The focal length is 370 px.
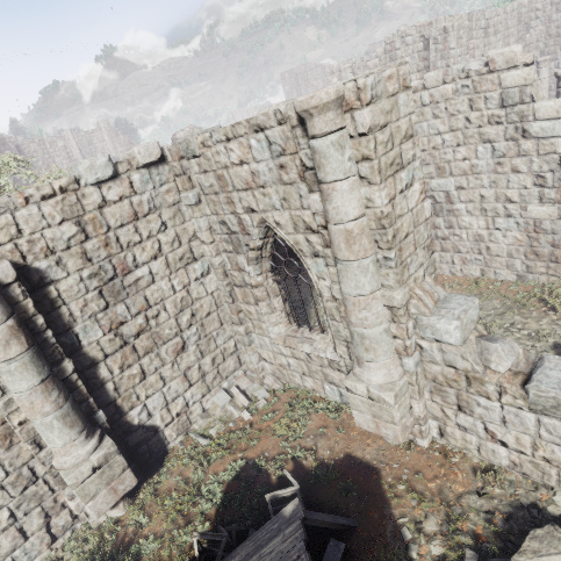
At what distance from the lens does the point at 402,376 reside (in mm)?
6580

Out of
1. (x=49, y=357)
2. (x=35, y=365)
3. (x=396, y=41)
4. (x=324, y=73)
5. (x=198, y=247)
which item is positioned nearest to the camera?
(x=35, y=365)

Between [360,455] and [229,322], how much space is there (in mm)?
4521

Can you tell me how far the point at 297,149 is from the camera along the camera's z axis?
5.71 m

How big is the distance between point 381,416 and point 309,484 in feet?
6.48

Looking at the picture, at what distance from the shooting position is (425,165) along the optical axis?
11.6 metres

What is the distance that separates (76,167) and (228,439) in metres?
6.80

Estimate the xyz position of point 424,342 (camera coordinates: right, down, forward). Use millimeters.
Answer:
(2383, 1025, 6262)

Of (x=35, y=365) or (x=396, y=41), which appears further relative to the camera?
(x=396, y=41)

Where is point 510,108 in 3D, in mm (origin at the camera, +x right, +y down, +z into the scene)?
(5663, -4248, 9424)

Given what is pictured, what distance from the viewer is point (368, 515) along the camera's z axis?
6.33 m

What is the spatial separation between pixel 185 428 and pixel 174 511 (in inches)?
85.1

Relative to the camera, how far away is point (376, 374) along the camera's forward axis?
21.6 feet

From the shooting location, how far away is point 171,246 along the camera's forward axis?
27.8 ft

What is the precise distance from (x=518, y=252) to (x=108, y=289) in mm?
10927

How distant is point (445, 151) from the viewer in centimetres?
1098

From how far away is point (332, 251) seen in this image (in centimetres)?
597

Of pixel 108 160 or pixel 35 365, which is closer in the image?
pixel 35 365

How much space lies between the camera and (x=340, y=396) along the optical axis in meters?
8.69

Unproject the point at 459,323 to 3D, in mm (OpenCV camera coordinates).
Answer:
(2664, 644, 5654)

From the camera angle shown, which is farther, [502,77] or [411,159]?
[502,77]

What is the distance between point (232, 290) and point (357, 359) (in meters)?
3.75

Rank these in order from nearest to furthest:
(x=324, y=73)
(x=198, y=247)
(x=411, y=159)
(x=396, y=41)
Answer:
(x=411, y=159) → (x=198, y=247) → (x=396, y=41) → (x=324, y=73)
